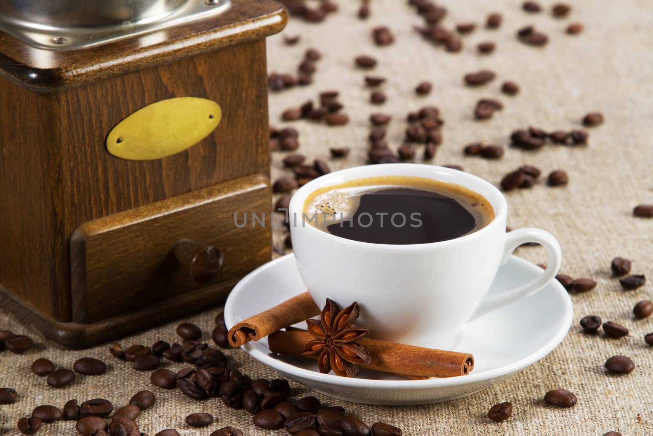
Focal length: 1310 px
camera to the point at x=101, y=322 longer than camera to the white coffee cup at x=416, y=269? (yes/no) yes
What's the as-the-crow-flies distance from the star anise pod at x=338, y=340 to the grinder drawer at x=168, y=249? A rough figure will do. I get 4in.
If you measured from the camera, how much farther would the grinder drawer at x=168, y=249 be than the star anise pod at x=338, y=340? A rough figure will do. The grinder drawer at x=168, y=249 sits 3in further back.
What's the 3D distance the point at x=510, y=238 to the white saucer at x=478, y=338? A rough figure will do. 2in or so.
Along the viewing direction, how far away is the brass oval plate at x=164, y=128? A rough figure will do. Somewhere near 22in.
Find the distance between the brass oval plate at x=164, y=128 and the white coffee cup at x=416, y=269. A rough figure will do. 5in
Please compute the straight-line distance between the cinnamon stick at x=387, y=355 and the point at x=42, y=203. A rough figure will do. My estimate is 6in.
